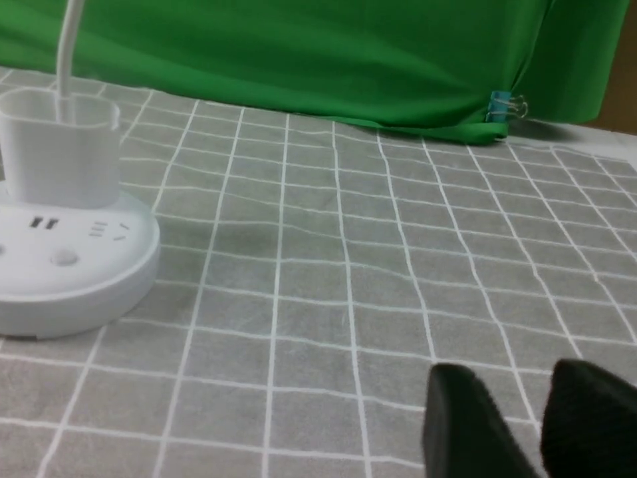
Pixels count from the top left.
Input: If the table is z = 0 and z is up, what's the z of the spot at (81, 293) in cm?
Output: 2.4 centimetres
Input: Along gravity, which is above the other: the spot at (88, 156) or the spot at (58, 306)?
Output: The spot at (88, 156)
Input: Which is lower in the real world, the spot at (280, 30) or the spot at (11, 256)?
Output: The spot at (11, 256)
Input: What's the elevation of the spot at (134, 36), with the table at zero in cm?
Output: 4.3 centimetres
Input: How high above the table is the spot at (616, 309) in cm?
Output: 0.0 centimetres
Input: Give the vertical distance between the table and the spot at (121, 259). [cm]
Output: 2.8 centimetres
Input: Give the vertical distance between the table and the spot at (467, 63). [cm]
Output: 7.7 centimetres
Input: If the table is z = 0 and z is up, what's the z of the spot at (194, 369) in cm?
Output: 0.0 centimetres
